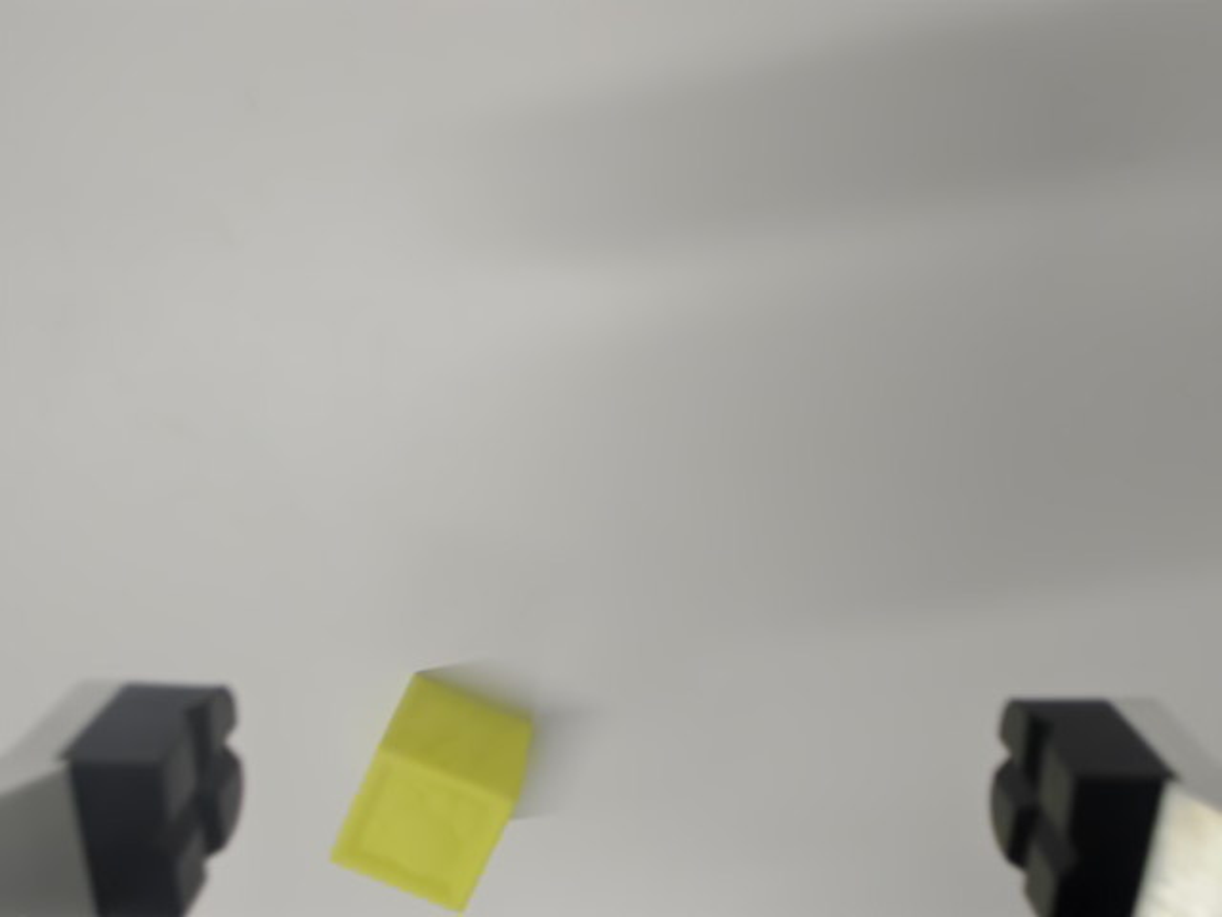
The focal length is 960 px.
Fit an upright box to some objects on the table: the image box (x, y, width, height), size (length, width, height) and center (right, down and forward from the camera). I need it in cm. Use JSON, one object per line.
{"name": "yellow block", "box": [332, 674, 199, 237], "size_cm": [5.5, 5.4, 5.8], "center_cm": [-6.7, 12.8, 38.5]}

